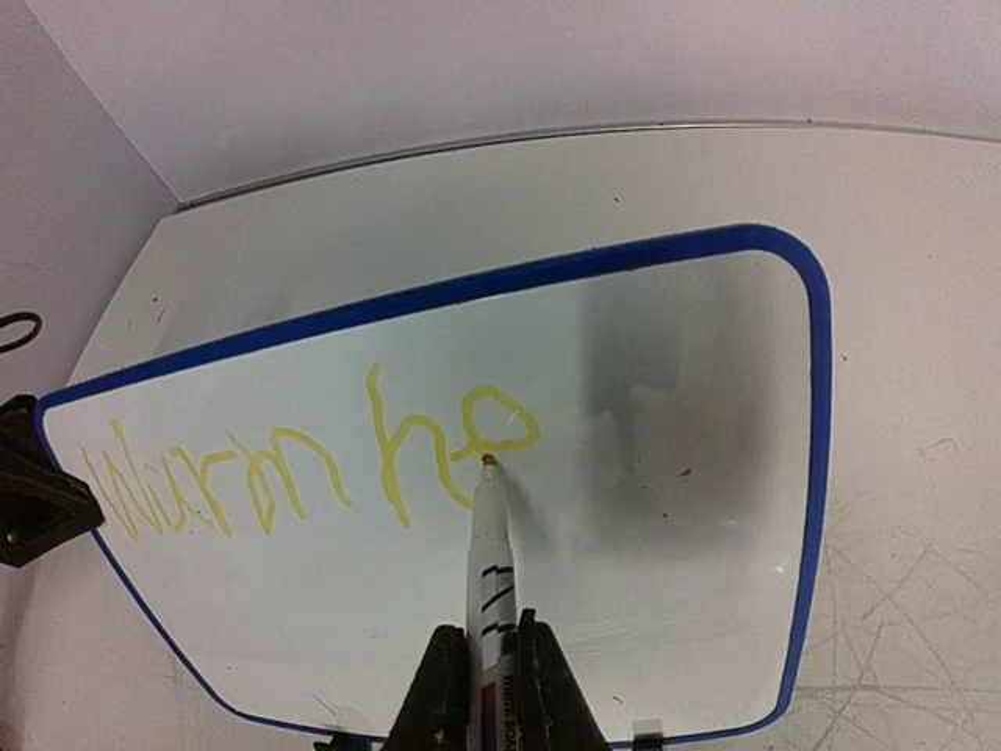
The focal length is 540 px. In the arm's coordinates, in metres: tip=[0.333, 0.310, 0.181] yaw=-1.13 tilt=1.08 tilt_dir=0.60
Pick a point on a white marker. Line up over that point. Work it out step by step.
White marker: at (487, 548)
Going straight down, the gripper lands at: (578, 666)
Gap right in the image ≈ -0.005 m
Gap up in the image ≈ 0.022 m
Image right, in the arm's axes = (cos(yaw), sin(yaw)) = (cos(-1.13), sin(-1.13)) = (0.427, -0.904)
Image up, in the arm's axes = (-sin(yaw), cos(yaw)) = (0.904, 0.427)
Move = gap right · image right + gap up · image up = -0.005 · (0.427, -0.904) + 0.022 · (0.904, 0.427) = (0.018, 0.014) m
New position = tip + move = (0.333, 0.310) + (0.018, 0.014) = (0.351, 0.324) m
Distance to move = √(0.018² + 0.014²) = 0.023 m
Lined up to begin with (within 0.02 m)? 0.023 ≥ 0.02, so no
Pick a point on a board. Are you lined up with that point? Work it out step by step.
Board: at (688, 517)
Going straight down, the gripper lands at: (578, 666)
Gap right in the image ≈ 0.043 m
Gap up in the image ≈ 0.036 m
Image right, in the arm's axes = (cos(yaw), sin(yaw)) = (cos(-1.13), sin(-1.13)) = (0.427, -0.904)
Image up, in the arm's axes = (-sin(yaw), cos(yaw)) = (0.904, 0.427)
Move = gap right · image right + gap up · image up = 0.043 · (0.427, -0.904) + 0.036 · (0.904, 0.427) = (0.051, -0.024) m
New position = tip + move = (0.333, 0.310) + (0.051, -0.024) = (0.384, 0.286) m
Distance to move = √(0.051² + (-0.024)²) = 0.056 m
Lined up (within 0.02 m)? 0.056 ≥ 0.02, so no
